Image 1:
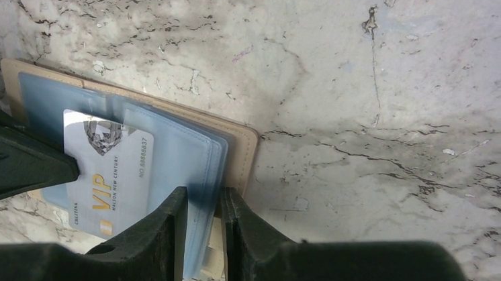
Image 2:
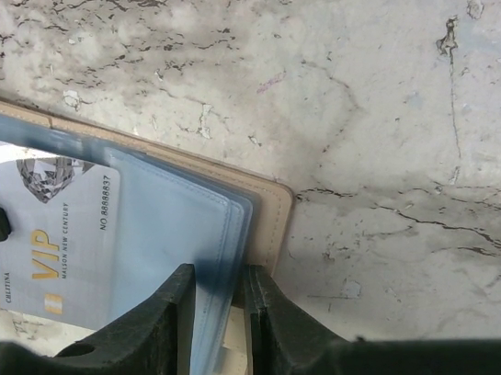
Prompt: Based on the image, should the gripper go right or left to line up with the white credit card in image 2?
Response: left

